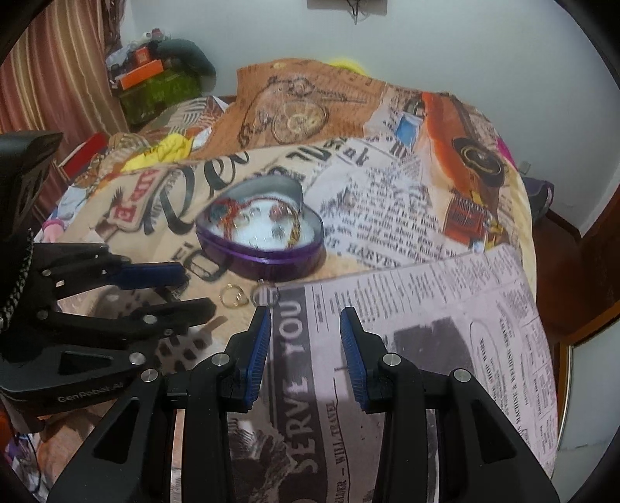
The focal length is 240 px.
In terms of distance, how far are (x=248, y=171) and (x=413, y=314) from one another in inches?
10.10

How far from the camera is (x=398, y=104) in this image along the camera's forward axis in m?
0.531

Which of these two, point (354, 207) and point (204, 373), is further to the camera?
point (354, 207)

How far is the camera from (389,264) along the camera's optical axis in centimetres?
19.3

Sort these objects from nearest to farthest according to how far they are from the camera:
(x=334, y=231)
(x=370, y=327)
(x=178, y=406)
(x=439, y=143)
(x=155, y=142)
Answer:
1. (x=178, y=406)
2. (x=370, y=327)
3. (x=334, y=231)
4. (x=439, y=143)
5. (x=155, y=142)

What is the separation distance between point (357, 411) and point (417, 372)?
0.075 meters

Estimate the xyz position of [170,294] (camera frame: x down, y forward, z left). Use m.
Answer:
(0.030, 0.165, 0.102)

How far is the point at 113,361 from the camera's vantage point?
0.066 m

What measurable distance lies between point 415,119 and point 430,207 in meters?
0.417

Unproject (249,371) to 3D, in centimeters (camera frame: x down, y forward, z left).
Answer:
(4.0, 7.5, 1.8)

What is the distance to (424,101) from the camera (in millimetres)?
509

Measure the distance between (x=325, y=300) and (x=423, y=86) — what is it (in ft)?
4.465

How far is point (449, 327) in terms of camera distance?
0.496 feet

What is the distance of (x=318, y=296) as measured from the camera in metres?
0.177

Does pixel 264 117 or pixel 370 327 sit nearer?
pixel 370 327

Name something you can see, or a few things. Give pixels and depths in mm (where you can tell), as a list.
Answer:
- gold ring (231, 299)
- purple heart-shaped tin (260, 259): 166 mm
- bedspread (407, 217): 219 mm
- silver ring (266, 296)

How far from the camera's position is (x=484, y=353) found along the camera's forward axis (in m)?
0.132

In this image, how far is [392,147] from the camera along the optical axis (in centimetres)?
33.1
